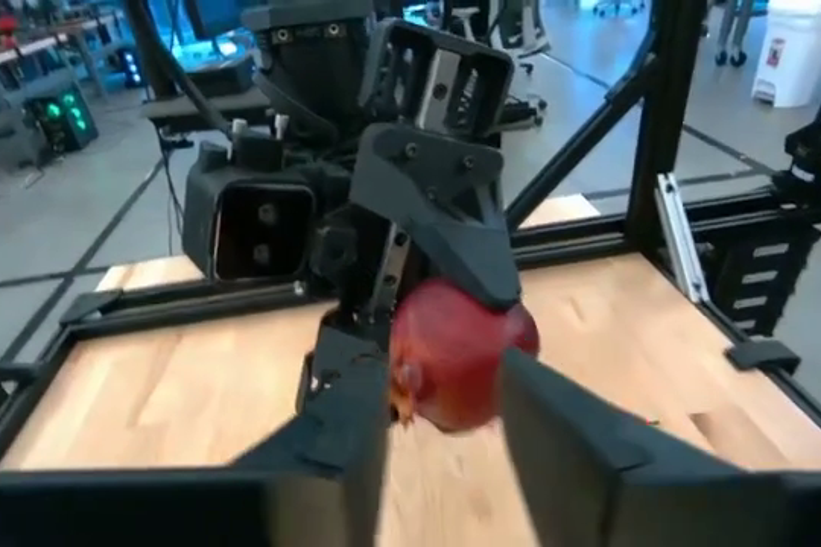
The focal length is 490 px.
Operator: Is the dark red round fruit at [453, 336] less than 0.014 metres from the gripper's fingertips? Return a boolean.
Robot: false
